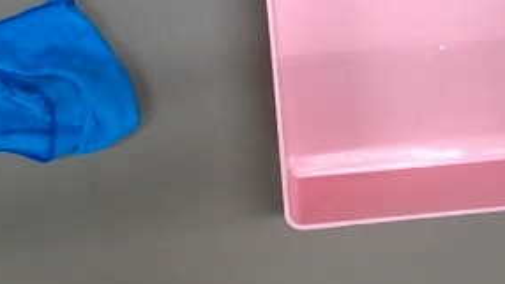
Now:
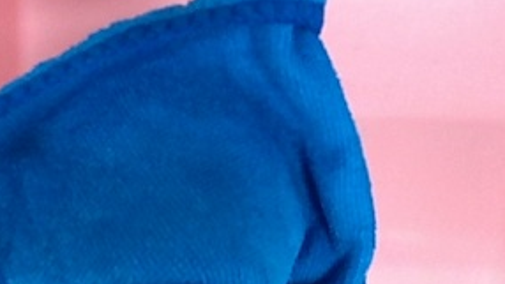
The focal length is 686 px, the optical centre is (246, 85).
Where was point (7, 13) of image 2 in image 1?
[270, 4]
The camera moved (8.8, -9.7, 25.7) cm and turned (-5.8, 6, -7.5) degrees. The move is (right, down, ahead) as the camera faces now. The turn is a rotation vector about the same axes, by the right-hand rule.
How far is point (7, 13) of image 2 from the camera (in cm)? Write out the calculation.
Same point in image 1: (270, 4)
Lens distortion: small
Corrected for the turn = (270, 4) rotated by (5.8, -6, 7.5) degrees = (213, -68)
Parallax in x = 213 - 7 = 206 px
Pixels from centre = 213 - 246 = -33 px
Depth = (focal length * move right - pixels from centre * move ahead) / parallax = (686 * 8.8 - (-33) * 25.7) / 206 = (6036.8 - (-848.1)) / 206 = 6884.9 / 206 = 33.4 cm
